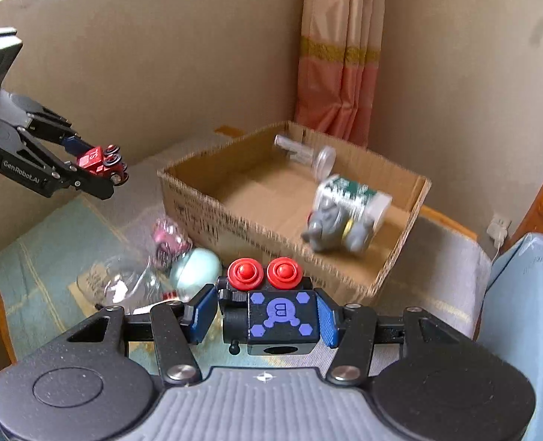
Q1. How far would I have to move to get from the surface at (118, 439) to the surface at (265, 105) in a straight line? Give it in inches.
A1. 33.0in

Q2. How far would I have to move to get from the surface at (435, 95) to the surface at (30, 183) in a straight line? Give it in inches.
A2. 43.2in

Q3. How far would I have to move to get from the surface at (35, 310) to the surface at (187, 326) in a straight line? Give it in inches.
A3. 10.8in

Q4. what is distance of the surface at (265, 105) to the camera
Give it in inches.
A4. 30.6in

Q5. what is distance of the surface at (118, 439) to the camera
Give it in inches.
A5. 1.2in

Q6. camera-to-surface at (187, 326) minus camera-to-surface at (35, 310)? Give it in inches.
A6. -4.9in

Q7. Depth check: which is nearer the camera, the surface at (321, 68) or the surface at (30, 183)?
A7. the surface at (30, 183)

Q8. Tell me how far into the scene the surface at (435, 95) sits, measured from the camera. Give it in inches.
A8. 31.6in

